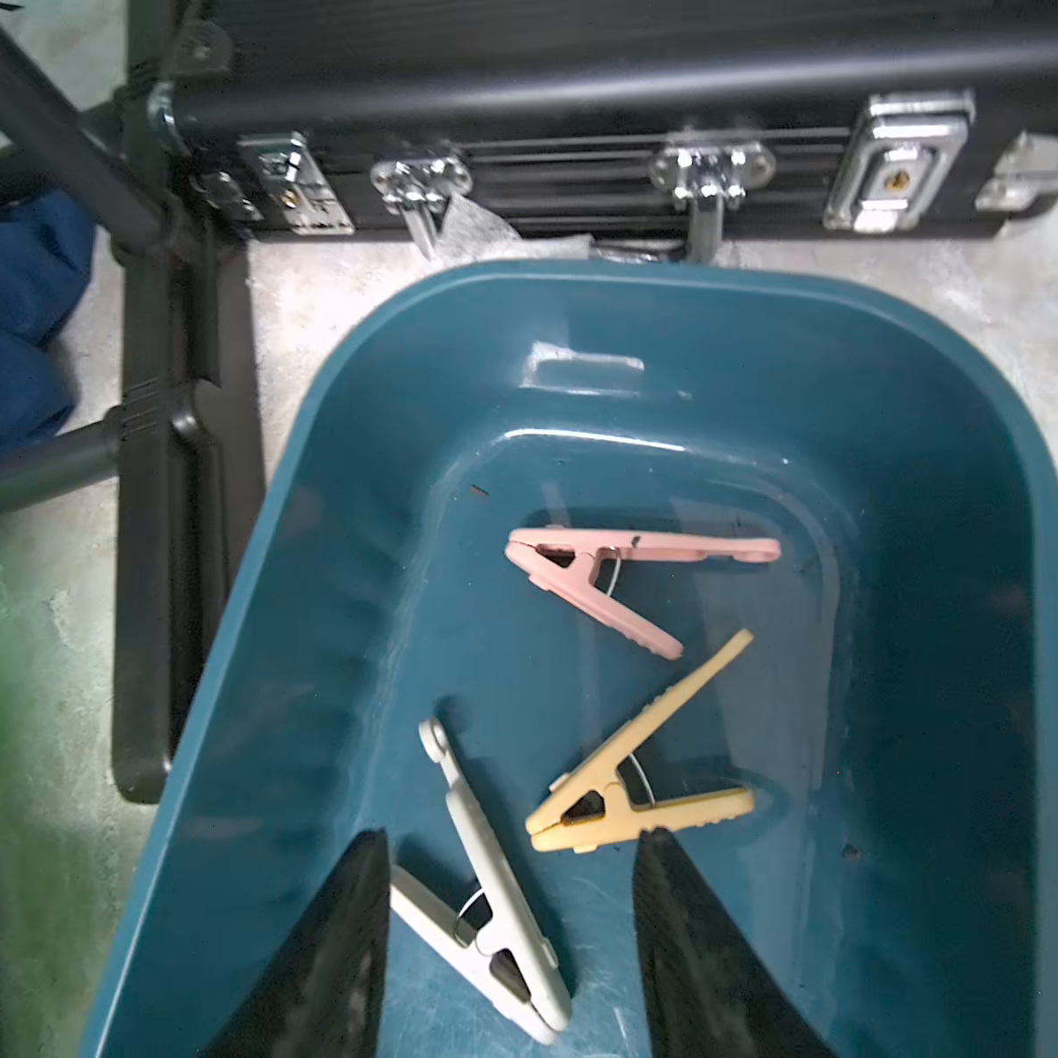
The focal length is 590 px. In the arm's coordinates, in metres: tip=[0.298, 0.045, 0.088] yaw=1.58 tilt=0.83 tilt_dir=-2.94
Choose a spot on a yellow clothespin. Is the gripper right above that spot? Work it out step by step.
Yellow clothespin: pixel (605, 766)
Going straight down, the gripper lands at: (557, 815)
Error right in the image ≈ 0.013 m
Error up in the image ≈ 0.012 m
Image right, in the arm's axes = (cos(yaw), sin(yaw)) = (cos(1.58), sin(1.58)) = (-0.009, 1.000)
Image up, in the arm's axes = (-sin(yaw), cos(yaw)) = (-1.000, -0.009)
Move = error right * image right + error up * image up = 0.013 * (-0.009, 1.000) + 0.012 * (-1.000, -0.009) = (-0.012, 0.013) m
Goal = tip + move = (0.298, 0.045) + (-0.012, 0.013) = (0.286, 0.058) m
Distance to move = sqrt((-0.012)^2 + 0.013^2) = 0.018 m
Lined up (within 0.02 m)? 0.018 < 0.02, so yes
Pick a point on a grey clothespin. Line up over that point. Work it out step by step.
Grey clothespin: pixel (490, 888)
Going straight down, the gripper lands at: (557, 815)
Error right in the image ≈ -0.018 m
Error up in the image ≈ -0.017 m
Image right, in the arm's axes = (cos(yaw), sin(yaw)) = (cos(1.58), sin(1.58)) = (-0.009, 1.000)
Image up, in the arm's axes = (-sin(yaw), cos(yaw)) = (-1.000, -0.009)
Move = error right * image right + error up * image up = -0.018 * (-0.009, 1.000) + (-0.017) * (-1.000, -0.009) = (0.017, -0.018) m
Goal = tip + move = (0.298, 0.045) + (0.017, -0.018) = (0.315, 0.027) m
Distance to move = sqrt(0.017^2 + (-0.018)^2) = 0.025 m
Lined up already (within 0.02 m)? 0.025 >= 0.02, so no
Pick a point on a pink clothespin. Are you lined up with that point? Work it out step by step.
Pink clothespin: pixel (674, 547)
Going straight down, the gripper lands at: (557, 815)
Error right in the image ≈ 0.037 m
Error up in the image ≈ 0.070 m
Image right, in the arm's axes = (cos(yaw), sin(yaw)) = (cos(1.58), sin(1.58)) = (-0.009, 1.000)
Image up, in the arm's axes = (-sin(yaw), cos(yaw)) = (-1.000, -0.009)
Move = error right * image right + error up * image up = 0.037 * (-0.009, 1.000) + 0.070 * (-1.000, -0.009) = (-0.070, 0.036) m
Goal = tip + move = (0.298, 0.045) + (-0.070, 0.036) = (0.228, 0.081) m
Distance to move = sqrt((-0.070)^2 + 0.036^2) = 0.079 m
Lined up (within 0.02 m)? 0.079 >= 0.02, so no
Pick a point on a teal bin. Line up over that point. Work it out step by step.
Teal bin: pixel (965, 458)
Going straight down, the gripper lands at: (557, 815)
Error right in the image ≈ 0.098 m
Error up in the image ≈ 0.074 m
Image right, in the arm's axes = (cos(yaw), sin(yaw)) = (cos(1.58), sin(1.58)) = (-0.009, 1.000)
Image up, in the arm's axes = (-sin(yaw), cos(yaw)) = (-1.000, -0.009)
Move = error right * image right + error up * image up = 0.098 * (-0.009, 1.000) + 0.074 * (-1.000, -0.009) = (-0.075, 0.097) m
Goal = tip + move = (0.298, 0.045) + (-0.075, 0.097) = (0.223, 0.142) m
Distance to move = sqrt((-0.075)^2 + 0.097^2) = 0.123 m
Lined up already (within 0.02 m)? 0.123 >= 0.02, so no
